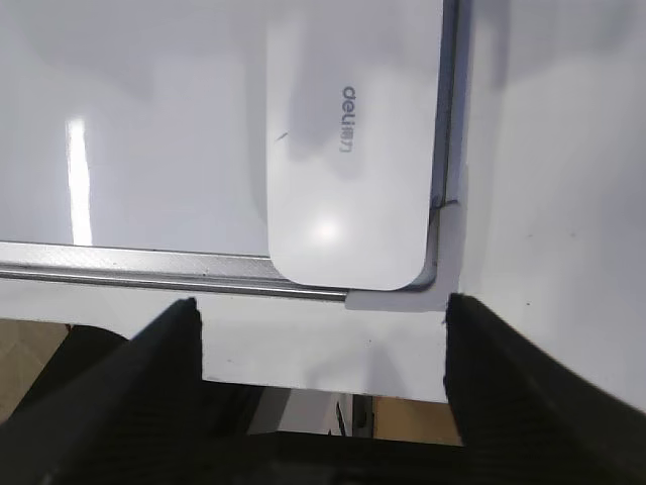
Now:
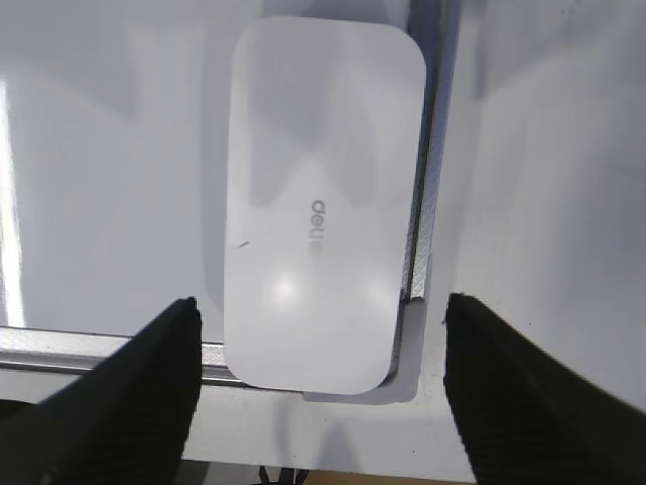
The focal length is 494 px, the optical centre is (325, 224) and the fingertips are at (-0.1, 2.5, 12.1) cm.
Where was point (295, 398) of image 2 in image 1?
[338, 309]
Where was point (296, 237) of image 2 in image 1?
[329, 125]
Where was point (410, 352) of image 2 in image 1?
[448, 259]
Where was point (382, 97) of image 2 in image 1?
out of view
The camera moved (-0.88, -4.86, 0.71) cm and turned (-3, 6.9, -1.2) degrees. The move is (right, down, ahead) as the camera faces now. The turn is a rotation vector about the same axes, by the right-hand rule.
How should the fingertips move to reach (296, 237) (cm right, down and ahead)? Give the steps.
Same point in image 1: (329, 125)
Lens distortion: small
With the camera's turn undone = (329, 125) rotated by (3, -6.9, 1.2) degrees = (271, 97)
Parallax in y = 97 - 237 = -140 px
Pixels from centre = 97 - 224 = -127 px
Depth = (focal length * move down - pixels from centre * move ahead) / parallax = (494 * (-4.86) - (-127) * 0.71) / (-140) = (-2400.84 - (-90.17)) / (-140) = -2310.67 / (-140) = 16.5 cm
Right of the camera = (x - centre x) * depth / focal length = (296 - 325) * 16.5 / 494 = -1.0 cm
Down from the camera = (y - centre y) * depth / focal length = (237 - 224) * 16.5 / 494 = 0.4 cm
From the fingertips = (right, down, depth) - fingertips = (-1.0, 0.4, 16.5) - (-0.1, 2.5, 12.1) = (-0.9, -2.1, 4.4) cm
Would the fingertips close on that exact spot? no
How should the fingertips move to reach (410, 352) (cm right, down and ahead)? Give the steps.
Same point in image 1: (448, 259)
Lens distortion: small
With the camera's turn undone = (448, 259) rotated by (3, -6.9, 1.2) degrees = (386, 234)
Parallax in y = 234 - 352 = -118 px
Pixels from centre = 234 - 224 = 10 px
Depth = (focal length * move down - pixels from centre * move ahead) / parallax = (494 * (-4.86) - 10 * 0.71) / (-118) = (-2400.84 - 7.1) / (-118) = -2407.94 / (-118) = 20.4 cm
Right of the camera = (x - centre x) * depth / focal length = (410 - 325) * 20.4 / 494 = 3.5 cm
Down from the camera = (y - centre y) * depth / focal length = (352 - 224) * 20.4 / 494 = 5.3 cm
From the fingertips = (right, down, depth) - fingertips = (3.5, 5.3, 20.4) - (-0.1, 2.5, 12.1) = (3.6, 2.8, 8.3) cm
Would the fingertips close on that exact spot? no
